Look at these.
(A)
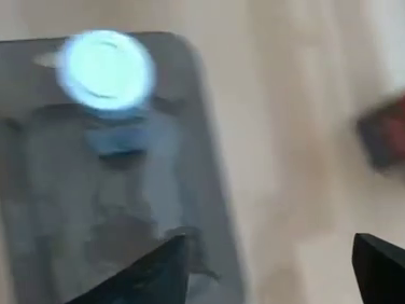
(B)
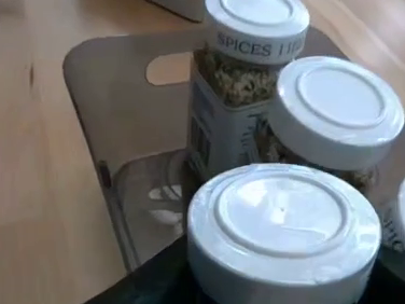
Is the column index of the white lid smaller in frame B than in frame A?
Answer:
no
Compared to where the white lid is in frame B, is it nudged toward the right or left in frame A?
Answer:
left
